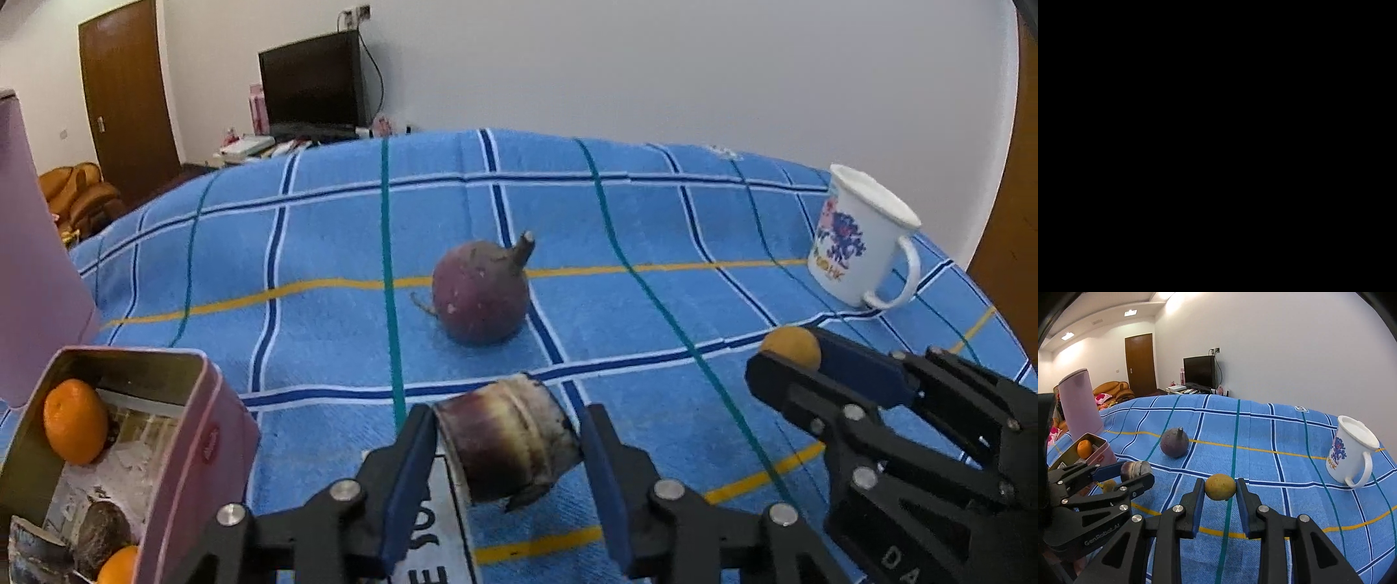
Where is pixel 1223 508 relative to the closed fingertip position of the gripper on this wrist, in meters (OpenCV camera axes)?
(0.005, 0.039, 0.026)

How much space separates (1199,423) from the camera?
28.8 centimetres

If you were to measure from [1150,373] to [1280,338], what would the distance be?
13.005 feet

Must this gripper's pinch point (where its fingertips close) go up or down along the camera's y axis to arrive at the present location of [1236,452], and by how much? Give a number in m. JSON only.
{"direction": "up", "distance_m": 0.026}

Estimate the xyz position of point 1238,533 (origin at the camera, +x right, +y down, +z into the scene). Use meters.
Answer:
(0.022, 0.095, 0.129)

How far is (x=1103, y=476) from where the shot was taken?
0.394ft

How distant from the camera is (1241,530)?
0.13m

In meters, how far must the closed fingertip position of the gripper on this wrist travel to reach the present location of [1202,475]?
0.07

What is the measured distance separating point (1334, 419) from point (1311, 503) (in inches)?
9.83

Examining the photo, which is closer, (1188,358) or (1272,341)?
(1272,341)

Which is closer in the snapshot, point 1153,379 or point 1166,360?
point 1166,360

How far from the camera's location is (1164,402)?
331mm

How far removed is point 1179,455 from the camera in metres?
0.23

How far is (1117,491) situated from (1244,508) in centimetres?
10.4

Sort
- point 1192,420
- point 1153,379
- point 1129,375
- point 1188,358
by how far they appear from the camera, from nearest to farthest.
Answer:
point 1192,420 < point 1188,358 < point 1129,375 < point 1153,379

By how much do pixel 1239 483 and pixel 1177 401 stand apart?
0.29m

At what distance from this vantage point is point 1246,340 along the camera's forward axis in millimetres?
1106

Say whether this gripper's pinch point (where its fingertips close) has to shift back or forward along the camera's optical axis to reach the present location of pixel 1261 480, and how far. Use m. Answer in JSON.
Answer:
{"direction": "forward", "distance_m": 0.059}

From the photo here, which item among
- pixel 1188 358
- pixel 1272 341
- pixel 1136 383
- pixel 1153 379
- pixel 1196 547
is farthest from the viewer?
pixel 1153 379

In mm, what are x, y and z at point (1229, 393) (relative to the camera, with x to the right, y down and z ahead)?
(126, -669, 1633)

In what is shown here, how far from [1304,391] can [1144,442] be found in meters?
1.19

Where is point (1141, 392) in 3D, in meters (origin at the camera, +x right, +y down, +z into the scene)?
(-2.409, -1.693, 3.558)

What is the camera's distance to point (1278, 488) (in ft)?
0.57

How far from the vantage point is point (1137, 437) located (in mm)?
281

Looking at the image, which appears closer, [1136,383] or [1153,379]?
[1136,383]

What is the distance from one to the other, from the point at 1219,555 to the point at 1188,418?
263 mm

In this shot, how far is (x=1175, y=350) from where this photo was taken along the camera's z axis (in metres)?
2.25
